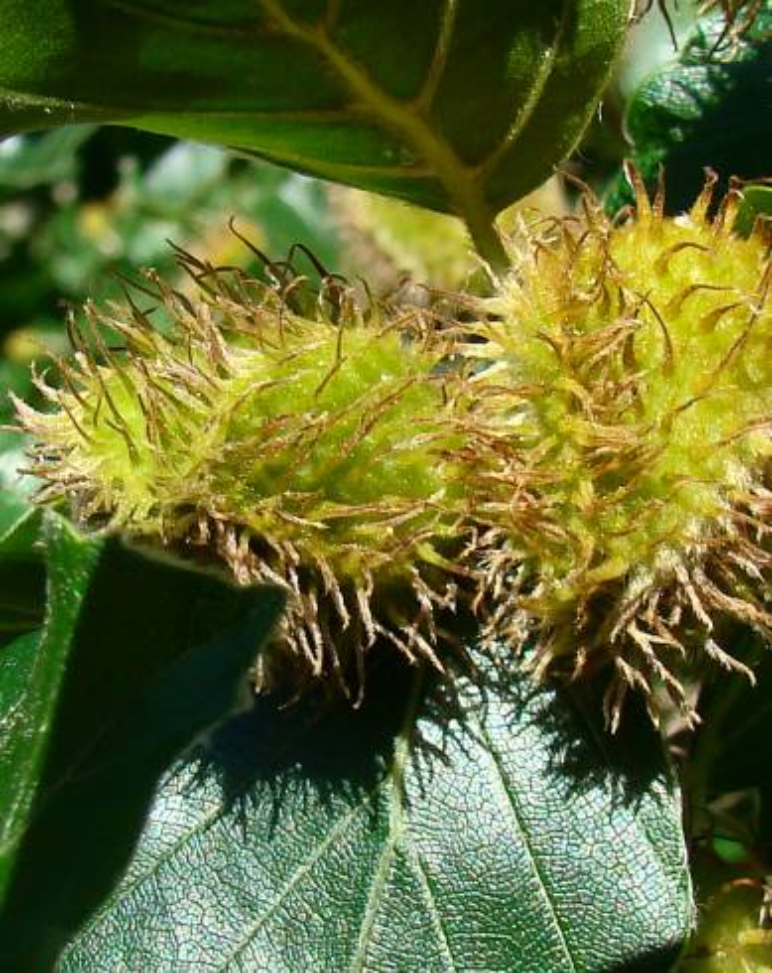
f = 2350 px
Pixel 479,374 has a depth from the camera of 11.6 centimeters.
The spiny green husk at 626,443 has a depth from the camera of 11.1 centimeters.
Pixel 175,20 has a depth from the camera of 11.2 centimeters.
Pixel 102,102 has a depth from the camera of 11.4 centimeters.
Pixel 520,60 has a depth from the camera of 11.8 centimeters.
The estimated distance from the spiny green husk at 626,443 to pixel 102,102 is 3.0 centimeters.
